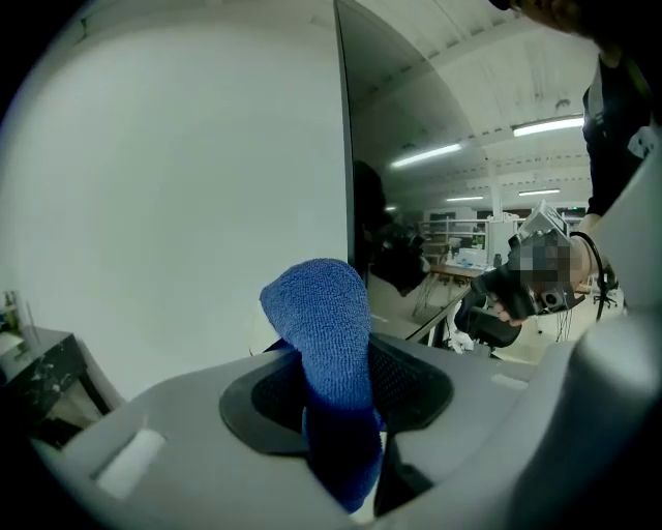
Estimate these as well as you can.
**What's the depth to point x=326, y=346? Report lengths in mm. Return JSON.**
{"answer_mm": 79}

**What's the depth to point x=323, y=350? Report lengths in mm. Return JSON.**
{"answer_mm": 79}

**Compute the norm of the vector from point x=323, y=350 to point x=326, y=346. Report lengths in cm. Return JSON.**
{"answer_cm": 0.3}

